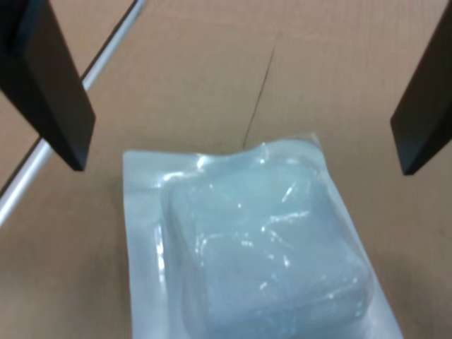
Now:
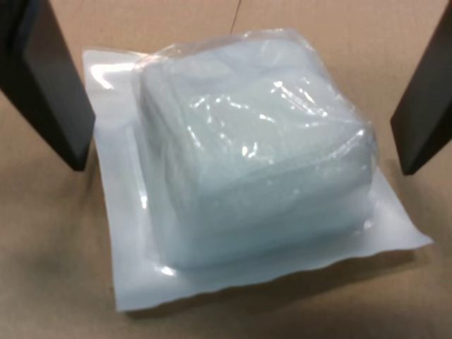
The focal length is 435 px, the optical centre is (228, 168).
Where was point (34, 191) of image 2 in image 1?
[67, 281]
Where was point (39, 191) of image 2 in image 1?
[70, 280]
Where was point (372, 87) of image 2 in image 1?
[377, 186]
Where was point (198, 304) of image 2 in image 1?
out of view
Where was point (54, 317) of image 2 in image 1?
out of view
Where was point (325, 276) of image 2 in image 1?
out of view
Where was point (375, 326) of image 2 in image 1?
out of view
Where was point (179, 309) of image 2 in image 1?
out of view
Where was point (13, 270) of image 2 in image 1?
out of view
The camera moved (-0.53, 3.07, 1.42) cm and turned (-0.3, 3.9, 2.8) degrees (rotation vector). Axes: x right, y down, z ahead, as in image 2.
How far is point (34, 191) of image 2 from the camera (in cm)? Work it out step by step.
Match in image 1: (67, 281)
Lens distortion: small
Corrected for the turn = (67, 281) rotated by (0.3, -3.9, -2.8) degrees = (39, 290)
Shift in y = 290 - 191 = 99 px
Pixels from centre = 290 - 168 = 122 px
Depth = (focal length * move down - pixels from centre * move ahead) / shift = (435 * 3.07 - 122 * 1.42) / 99 = (1335.45 - 173.24) / 99 = 1162.21 / 99 = 11.7 cm
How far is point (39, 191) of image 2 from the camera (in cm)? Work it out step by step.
Match in image 1: (70, 280)
Lens distortion: small
Corrected for the turn = (70, 280) rotated by (0.3, -3.9, -2.8) degrees = (42, 289)
Shift in y = 289 - 191 = 98 px
Pixels from centre = 289 - 168 = 121 px
Depth = (focal length * move down - pixels from centre * move ahead) / shift = (435 * 3.07 - 121 * 1.42) / 98 = (1335.45 - 171.82) / 98 = 1163.63 / 98 = 11.9 cm
